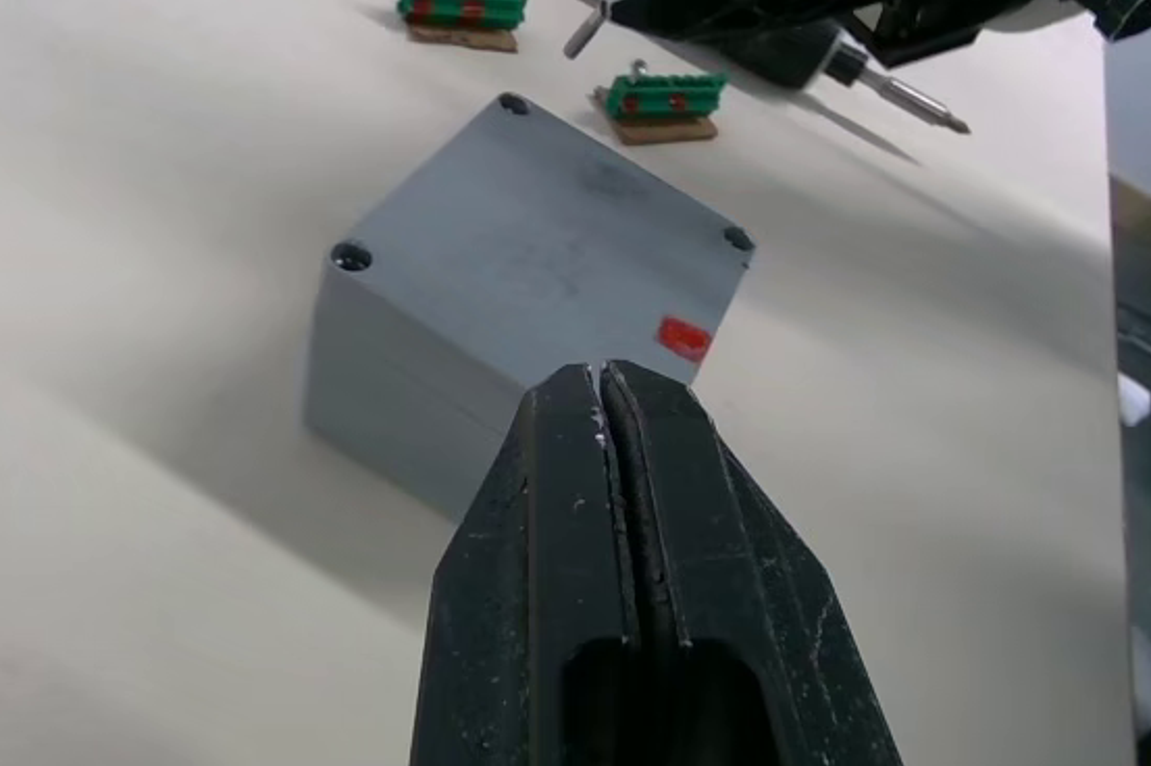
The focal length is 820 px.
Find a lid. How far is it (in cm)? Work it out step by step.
Pixel: (552, 221)
Edge pixels: (412, 176), (700, 348)
Size in pixels = √((700 - 412)² + (348 - 176)²) = 335 px
Real size ≈ 6.6 cm
Distance from the camera = focal length × real size / size in pixels = 820 × 6.6 / 335 = 16.2 cm
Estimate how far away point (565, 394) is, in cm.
8.1
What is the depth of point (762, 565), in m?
0.06
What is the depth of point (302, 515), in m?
0.17
